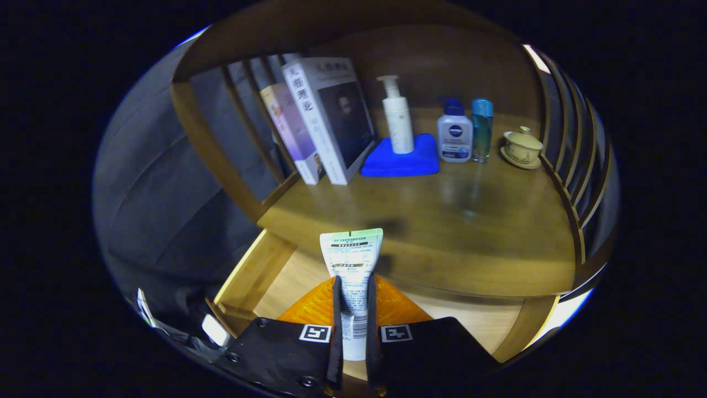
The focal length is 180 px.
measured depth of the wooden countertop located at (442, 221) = 0.214 m
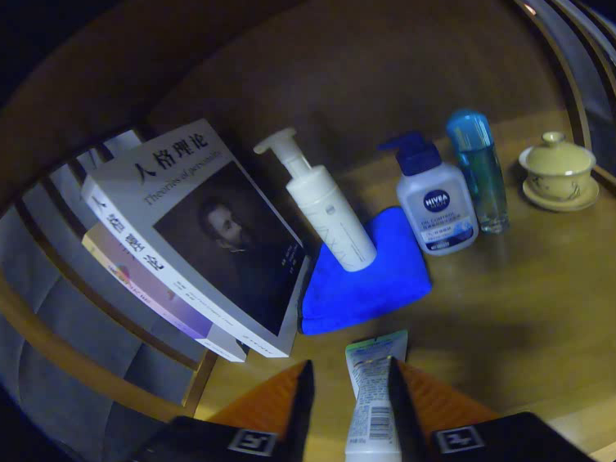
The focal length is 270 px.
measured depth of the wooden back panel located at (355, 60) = 0.241 m
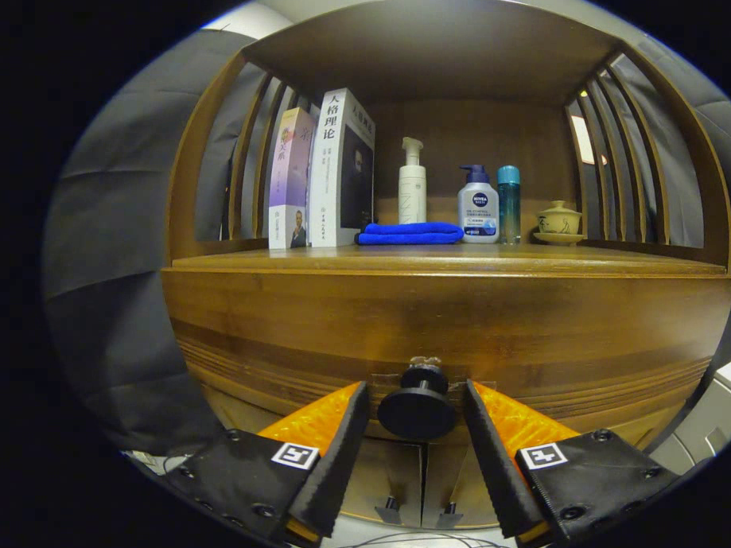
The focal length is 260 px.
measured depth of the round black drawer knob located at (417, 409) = 0.108 m
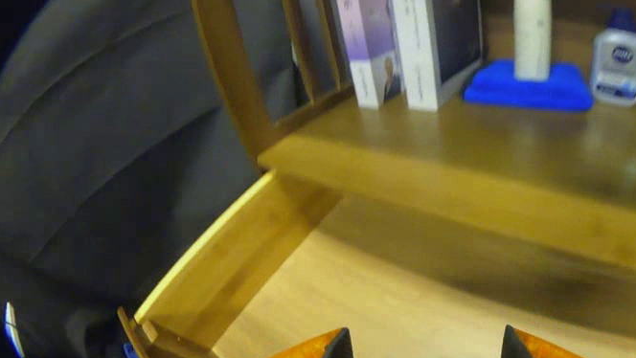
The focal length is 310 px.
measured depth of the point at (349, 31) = 0.302 m
